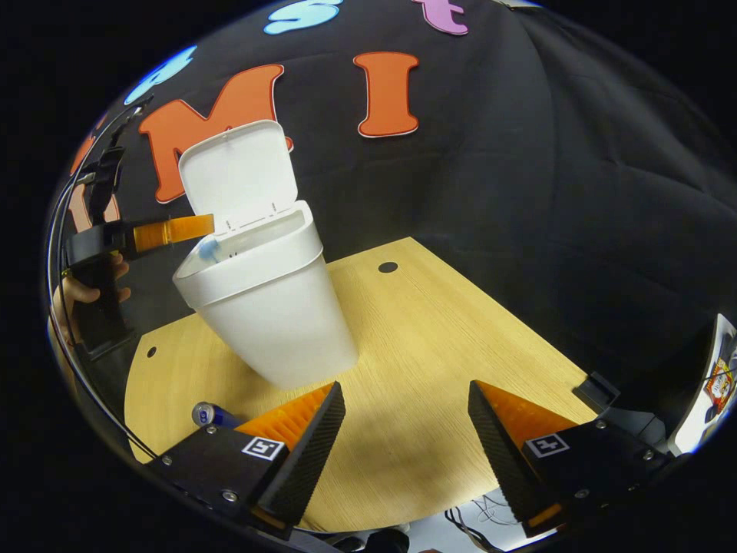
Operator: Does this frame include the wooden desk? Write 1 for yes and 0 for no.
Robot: 1
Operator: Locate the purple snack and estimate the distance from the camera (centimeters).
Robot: not in view
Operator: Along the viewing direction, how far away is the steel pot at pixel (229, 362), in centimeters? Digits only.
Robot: not in this picture
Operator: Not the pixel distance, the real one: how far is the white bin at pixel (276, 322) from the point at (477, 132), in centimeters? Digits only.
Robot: 71.9
